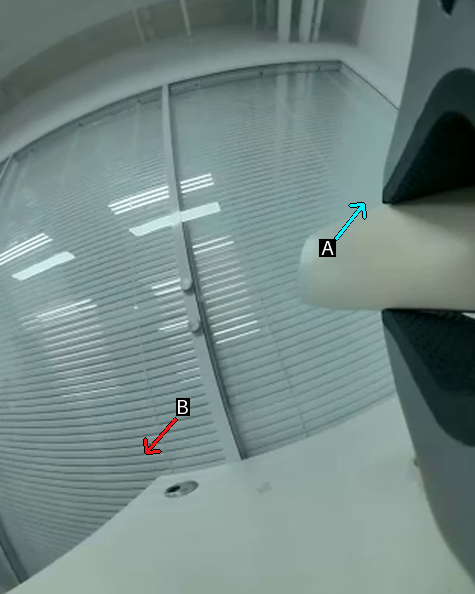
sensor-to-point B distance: 21 inches
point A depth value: 24 inches
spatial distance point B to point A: 37 inches
